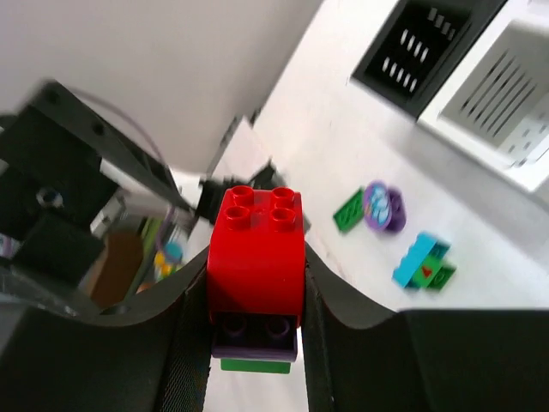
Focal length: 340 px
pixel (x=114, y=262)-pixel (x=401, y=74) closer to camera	pixel (x=401, y=74)
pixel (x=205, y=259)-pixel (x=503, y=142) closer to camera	pixel (x=205, y=259)
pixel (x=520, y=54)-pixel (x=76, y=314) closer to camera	pixel (x=76, y=314)
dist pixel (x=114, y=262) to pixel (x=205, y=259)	385.4 cm
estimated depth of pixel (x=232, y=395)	63.0 cm
